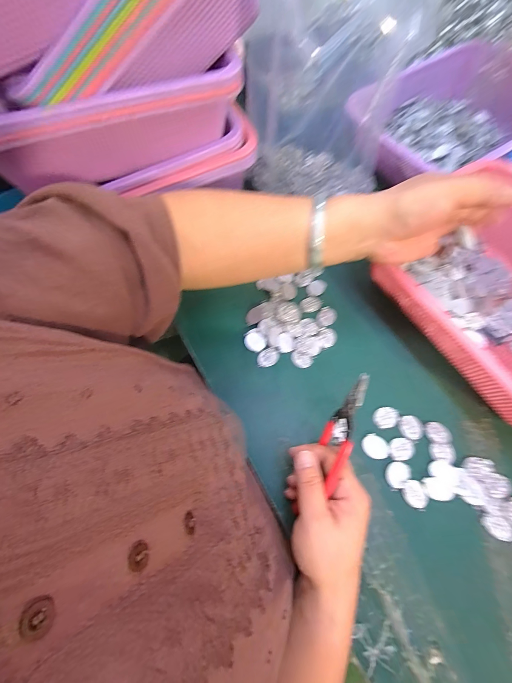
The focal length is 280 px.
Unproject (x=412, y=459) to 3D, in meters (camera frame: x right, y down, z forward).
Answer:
(0.166, 0.126, 0.299)

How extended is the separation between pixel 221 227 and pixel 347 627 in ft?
1.085

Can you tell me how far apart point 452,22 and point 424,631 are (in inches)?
39.61

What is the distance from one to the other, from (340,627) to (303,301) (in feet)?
1.042

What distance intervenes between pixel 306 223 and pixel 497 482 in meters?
0.320

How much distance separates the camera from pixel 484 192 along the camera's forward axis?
209 millimetres

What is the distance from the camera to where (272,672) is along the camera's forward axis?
17.6 cm

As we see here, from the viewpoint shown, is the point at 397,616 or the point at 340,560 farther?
the point at 397,616

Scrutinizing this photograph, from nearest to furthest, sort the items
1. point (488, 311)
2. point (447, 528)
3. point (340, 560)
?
point (340, 560), point (447, 528), point (488, 311)

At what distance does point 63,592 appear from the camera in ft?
0.434

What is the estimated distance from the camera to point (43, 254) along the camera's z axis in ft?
0.570

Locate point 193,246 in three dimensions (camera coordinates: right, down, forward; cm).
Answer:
(-5.4, -8.3, 24.5)

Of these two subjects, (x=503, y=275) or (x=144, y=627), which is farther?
(x=503, y=275)

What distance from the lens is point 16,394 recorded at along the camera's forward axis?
14.1 centimetres

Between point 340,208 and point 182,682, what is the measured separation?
1.020 ft

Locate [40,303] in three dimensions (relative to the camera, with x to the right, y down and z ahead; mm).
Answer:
(-127, -23, 166)

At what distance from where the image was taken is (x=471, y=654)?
0.239 m

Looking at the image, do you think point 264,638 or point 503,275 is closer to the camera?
point 264,638

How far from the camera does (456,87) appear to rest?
515 millimetres

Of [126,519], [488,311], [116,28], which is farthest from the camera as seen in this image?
[488,311]

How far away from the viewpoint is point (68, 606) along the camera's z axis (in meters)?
0.131

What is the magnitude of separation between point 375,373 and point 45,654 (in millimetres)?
333

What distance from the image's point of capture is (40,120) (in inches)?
9.96
